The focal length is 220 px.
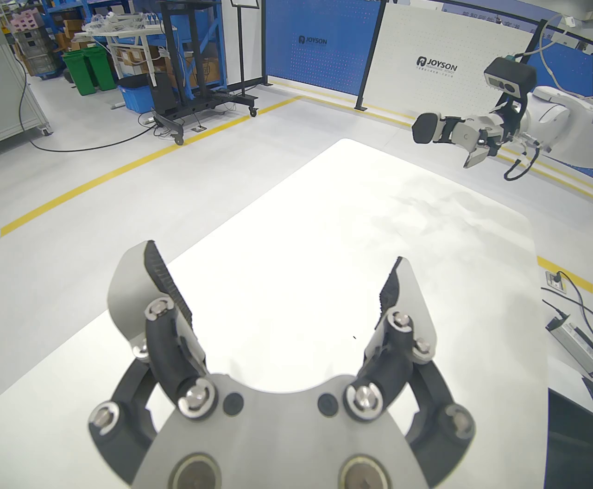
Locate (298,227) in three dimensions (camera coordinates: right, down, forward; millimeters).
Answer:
(30, -43, 451)

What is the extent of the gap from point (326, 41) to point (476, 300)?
3.471 m

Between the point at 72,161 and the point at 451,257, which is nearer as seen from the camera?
the point at 451,257

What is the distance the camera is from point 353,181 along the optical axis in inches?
22.88

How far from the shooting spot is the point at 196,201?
1.442 meters

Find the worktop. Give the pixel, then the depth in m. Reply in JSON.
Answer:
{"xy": [324, 223], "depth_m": 0.467}

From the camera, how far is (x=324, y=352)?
0.968 ft

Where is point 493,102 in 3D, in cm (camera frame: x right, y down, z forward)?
(217.9, -151.8, 209.9)

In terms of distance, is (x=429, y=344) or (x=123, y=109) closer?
(x=429, y=344)

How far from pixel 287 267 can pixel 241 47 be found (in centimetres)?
327.1

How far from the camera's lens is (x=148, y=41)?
1.982 m

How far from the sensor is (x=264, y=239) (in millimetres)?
422

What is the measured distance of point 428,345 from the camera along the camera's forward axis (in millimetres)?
77

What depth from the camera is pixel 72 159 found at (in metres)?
1.708

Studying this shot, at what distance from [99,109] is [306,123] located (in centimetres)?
243.8

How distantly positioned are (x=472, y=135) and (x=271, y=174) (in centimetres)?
145.3

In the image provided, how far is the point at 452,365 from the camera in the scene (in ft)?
0.989

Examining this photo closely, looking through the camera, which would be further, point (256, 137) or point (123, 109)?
point (123, 109)
